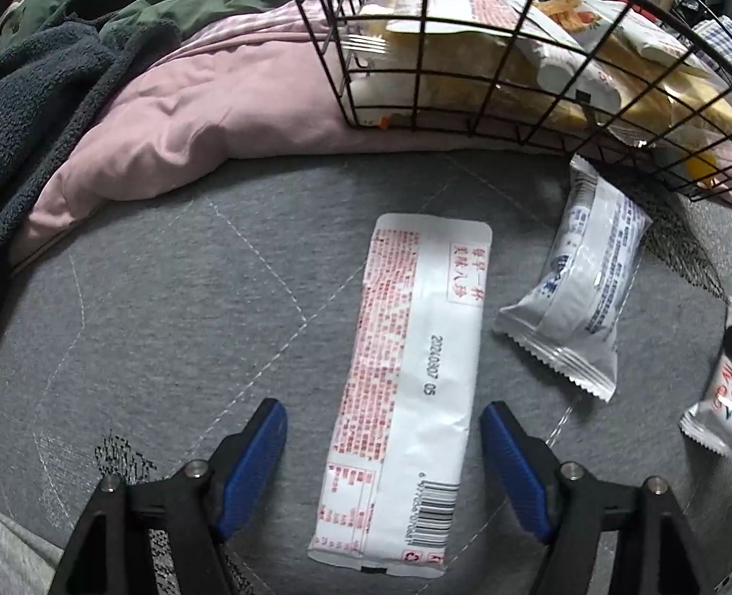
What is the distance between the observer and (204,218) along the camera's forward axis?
158 millimetres

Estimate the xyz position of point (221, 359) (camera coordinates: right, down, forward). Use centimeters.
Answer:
(-6.2, 2.6, 12.7)

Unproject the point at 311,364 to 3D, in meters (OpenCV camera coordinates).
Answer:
(-0.021, 0.026, 0.123)

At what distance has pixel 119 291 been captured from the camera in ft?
0.510

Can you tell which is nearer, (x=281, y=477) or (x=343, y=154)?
(x=281, y=477)

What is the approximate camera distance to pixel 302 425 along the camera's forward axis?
116mm

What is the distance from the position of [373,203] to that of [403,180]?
19 millimetres

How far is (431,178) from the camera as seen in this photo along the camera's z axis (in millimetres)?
146

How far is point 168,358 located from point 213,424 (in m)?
0.042

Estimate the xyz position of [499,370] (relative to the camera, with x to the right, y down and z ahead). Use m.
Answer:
(0.053, 0.029, 0.118)

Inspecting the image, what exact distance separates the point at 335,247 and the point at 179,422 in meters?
0.108

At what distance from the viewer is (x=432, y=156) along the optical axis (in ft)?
0.495

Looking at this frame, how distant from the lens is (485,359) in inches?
4.72

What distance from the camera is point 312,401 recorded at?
11.9 cm

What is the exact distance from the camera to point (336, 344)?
12.5cm

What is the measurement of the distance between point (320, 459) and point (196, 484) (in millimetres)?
58

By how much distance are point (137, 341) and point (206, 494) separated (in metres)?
0.116

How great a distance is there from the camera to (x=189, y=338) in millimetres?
133

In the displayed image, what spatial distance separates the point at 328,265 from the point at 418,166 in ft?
0.219
